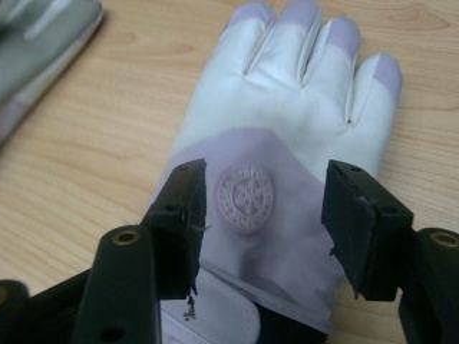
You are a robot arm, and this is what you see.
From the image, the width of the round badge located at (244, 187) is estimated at 2.1 centimetres.
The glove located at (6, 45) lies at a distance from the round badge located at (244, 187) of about 21.2 centimetres.
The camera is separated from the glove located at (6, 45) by 21.6 centimetres.
